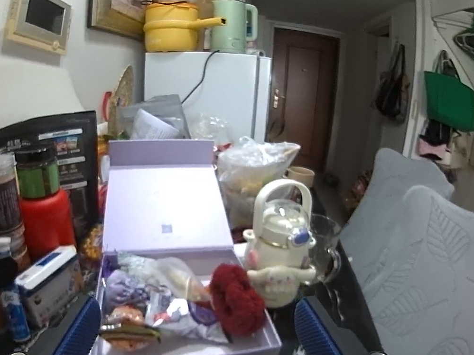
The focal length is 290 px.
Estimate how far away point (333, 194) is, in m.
3.17
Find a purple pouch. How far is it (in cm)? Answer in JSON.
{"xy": [121, 288], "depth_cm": 37.8}
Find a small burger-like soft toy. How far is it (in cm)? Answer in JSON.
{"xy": [128, 331], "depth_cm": 33.4}
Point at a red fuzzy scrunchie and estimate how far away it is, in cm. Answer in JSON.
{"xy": [237, 297], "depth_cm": 35.4}
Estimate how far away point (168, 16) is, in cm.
92.8
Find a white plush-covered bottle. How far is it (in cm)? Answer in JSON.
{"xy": [280, 255], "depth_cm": 39.3}
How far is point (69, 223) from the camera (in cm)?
46.9
